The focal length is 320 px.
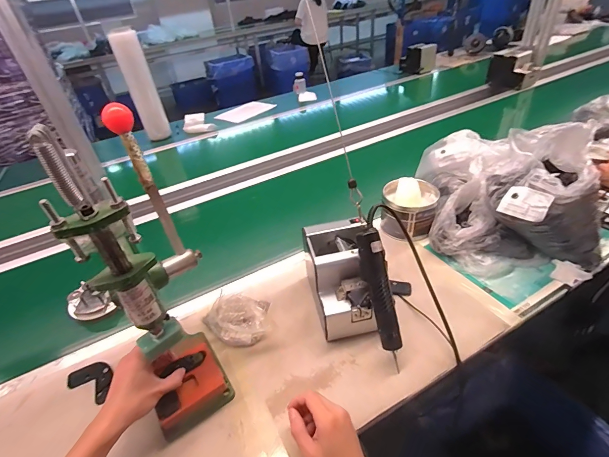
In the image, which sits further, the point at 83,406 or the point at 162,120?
the point at 162,120

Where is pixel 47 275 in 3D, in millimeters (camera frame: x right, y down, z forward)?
(-775, 140, 945)

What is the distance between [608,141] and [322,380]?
116.8cm

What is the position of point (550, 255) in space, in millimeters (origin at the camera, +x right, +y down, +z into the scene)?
(514, 55, 693)

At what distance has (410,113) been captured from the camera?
56.98 inches

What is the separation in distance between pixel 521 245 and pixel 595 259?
0.423ft

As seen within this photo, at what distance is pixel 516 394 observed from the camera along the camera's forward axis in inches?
37.02

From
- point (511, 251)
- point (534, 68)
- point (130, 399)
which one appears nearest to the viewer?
point (130, 399)

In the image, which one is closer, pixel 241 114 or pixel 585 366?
pixel 585 366

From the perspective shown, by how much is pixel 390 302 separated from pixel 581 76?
7.171 feet

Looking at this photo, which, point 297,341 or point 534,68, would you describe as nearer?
point 297,341

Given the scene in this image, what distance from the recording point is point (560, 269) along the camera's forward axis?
683 millimetres

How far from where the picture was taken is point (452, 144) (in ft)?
2.692

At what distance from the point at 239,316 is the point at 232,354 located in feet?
0.231

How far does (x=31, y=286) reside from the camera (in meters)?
0.938

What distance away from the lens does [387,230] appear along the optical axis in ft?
2.643

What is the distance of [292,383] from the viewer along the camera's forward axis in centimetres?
53.7

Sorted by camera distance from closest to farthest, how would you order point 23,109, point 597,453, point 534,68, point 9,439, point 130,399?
1. point 130,399
2. point 9,439
3. point 597,453
4. point 534,68
5. point 23,109

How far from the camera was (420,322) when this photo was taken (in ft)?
2.044

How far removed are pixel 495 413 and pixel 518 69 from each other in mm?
1433

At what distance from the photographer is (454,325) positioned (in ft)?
2.024

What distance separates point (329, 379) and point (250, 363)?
144mm

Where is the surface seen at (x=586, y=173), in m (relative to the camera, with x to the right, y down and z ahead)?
(0.471, -0.093, 0.554)
